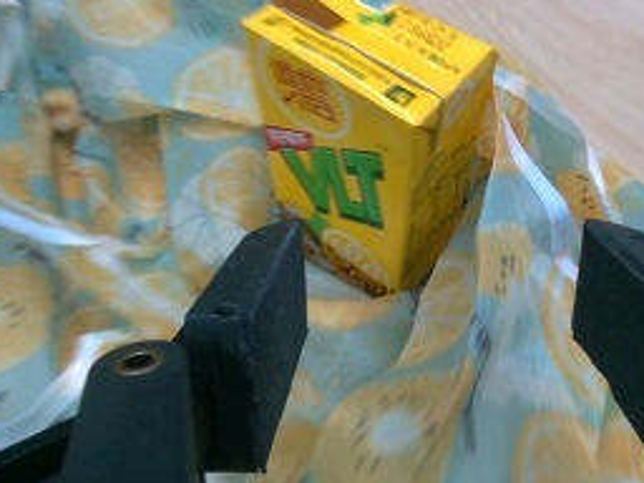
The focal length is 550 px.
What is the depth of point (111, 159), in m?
0.23
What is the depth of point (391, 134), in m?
0.14
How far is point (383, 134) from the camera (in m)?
0.15
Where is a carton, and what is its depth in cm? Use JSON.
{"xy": [373, 76], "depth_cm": 14.3}
